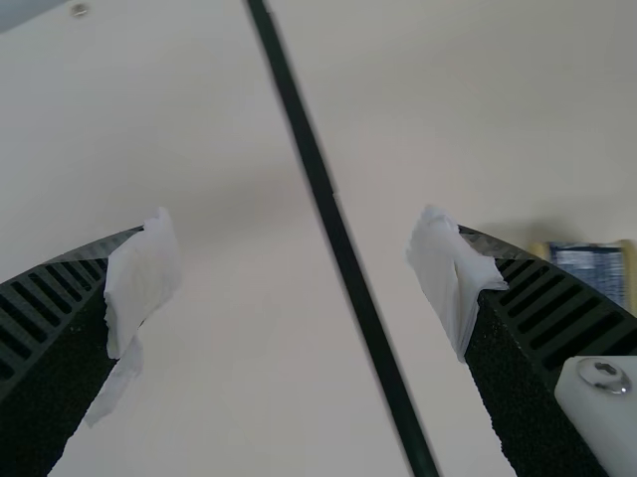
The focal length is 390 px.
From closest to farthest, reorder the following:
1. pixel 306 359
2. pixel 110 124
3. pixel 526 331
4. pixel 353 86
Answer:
1. pixel 526 331
2. pixel 306 359
3. pixel 353 86
4. pixel 110 124

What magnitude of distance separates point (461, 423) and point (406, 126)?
222mm

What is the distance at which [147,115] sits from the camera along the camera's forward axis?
350 millimetres

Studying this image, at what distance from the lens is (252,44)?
0.343 metres

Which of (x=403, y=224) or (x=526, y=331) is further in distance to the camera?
(x=403, y=224)

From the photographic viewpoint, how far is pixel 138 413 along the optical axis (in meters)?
0.307

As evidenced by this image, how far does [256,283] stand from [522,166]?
0.219 metres

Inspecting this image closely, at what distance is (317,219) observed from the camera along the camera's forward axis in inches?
12.13

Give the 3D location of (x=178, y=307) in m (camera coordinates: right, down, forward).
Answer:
(-0.114, 0.056, 0.315)

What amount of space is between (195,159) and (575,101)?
0.302 meters

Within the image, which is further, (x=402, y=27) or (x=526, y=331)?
(x=402, y=27)

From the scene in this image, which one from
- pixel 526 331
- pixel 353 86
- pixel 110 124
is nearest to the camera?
pixel 526 331

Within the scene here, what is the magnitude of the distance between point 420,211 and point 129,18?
330 mm

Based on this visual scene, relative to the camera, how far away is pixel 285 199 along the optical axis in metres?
0.314

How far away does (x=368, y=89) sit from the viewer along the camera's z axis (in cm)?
31.7

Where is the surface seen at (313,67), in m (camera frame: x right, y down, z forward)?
(-0.005, -0.145, 0.329)

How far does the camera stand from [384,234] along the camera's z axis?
297 millimetres

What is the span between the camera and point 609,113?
28.2cm

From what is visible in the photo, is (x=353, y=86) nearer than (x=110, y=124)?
Yes

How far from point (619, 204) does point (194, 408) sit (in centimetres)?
34.6

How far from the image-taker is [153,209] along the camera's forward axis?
33.3 centimetres

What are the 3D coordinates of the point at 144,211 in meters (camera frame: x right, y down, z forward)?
(-0.150, -0.024, 0.334)

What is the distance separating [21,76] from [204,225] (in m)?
0.258
